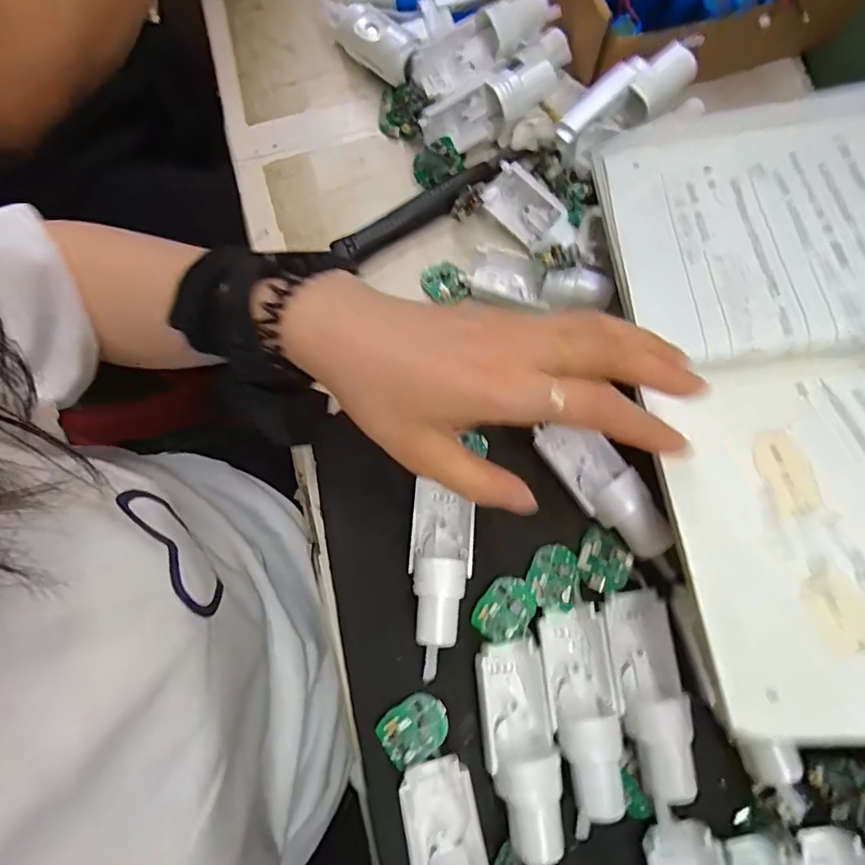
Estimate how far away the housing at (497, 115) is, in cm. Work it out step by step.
Edges: (424, 143), (558, 77)
Real size ~ 10.5 cm
Size in pixels = sqrt((558 - 424)**2 + (143 - 77)**2) = 149 px
Focal length ~ 530 px
Distance from the camera = focal length * real size / size in pixels = 530 * 10.5 / 149 = 37.3 cm
